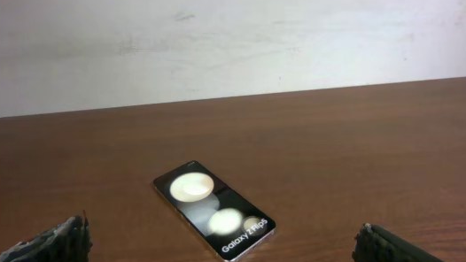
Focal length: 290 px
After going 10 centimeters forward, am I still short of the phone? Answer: Yes
